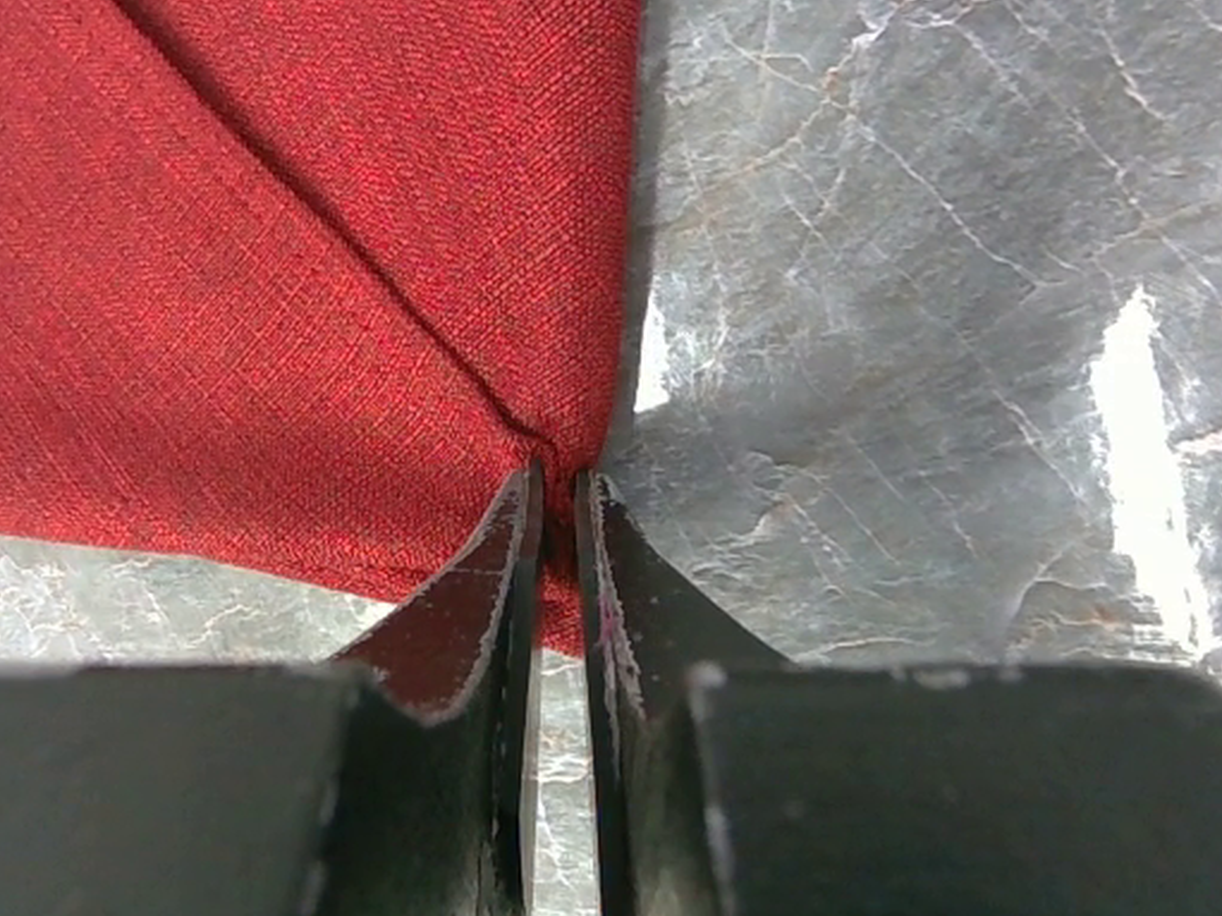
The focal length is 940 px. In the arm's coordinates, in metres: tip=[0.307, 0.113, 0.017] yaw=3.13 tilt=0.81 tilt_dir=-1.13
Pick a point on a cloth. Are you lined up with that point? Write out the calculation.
Cloth: at (225, 99)
Spot straight below the gripper: (562, 496)
Gap right in the picture ≈ -0.061 m
Gap up in the picture ≈ 0.064 m
Picture right, in the arm's axes = (cos(yaw), sin(yaw)) = (cos(3.13), sin(3.13)) = (-1.000, 0.012)
Picture up, in the arm's axes = (-sin(yaw), cos(yaw)) = (-0.012, -1.000)
Move = gap right × picture right + gap up × picture up = -0.061 × (-1.000, 0.012) + 0.064 × (-0.012, -1.000) = (0.060, -0.065) m
Goal = tip + move = (0.307, 0.113) + (0.060, -0.065) = (0.367, 0.048) m
Distance to move = √(0.060² + (-0.065)²) = 0.088 m
Lined up (within 0.02 m)? 0.088 ≥ 0.02, so no
